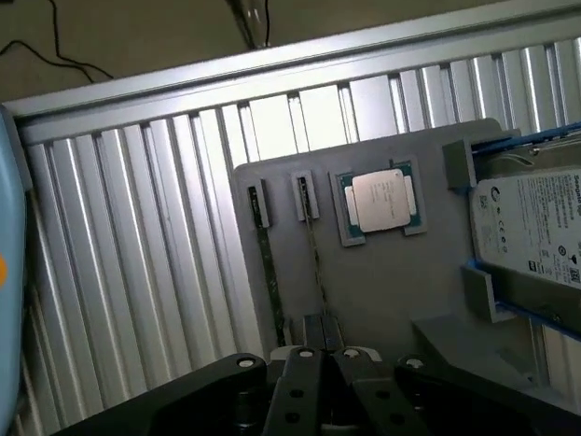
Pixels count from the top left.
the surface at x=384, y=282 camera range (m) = 0.282
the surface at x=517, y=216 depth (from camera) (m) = 0.214
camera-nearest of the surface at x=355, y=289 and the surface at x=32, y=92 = surface at x=355, y=289
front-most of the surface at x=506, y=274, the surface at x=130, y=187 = surface at x=506, y=274
